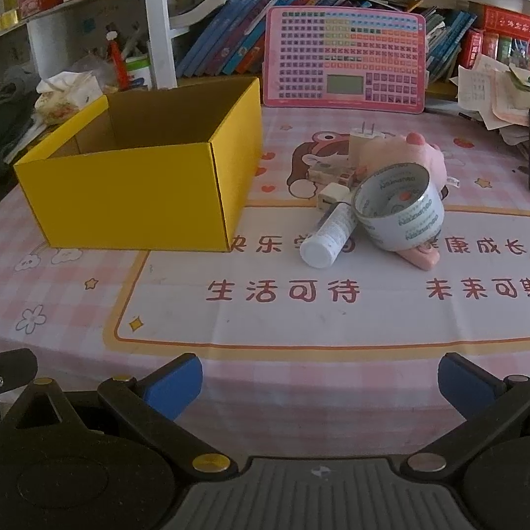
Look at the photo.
<question>In image coordinates, must the pink plush pig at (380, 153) move up or down to reach the white bottle?</question>
<answer>down</answer>
<question>The gripper's maximum opening is 10 millimeters. Is the white bottle narrow enough to go between the fingers? Return a boolean.</question>
<answer>false</answer>
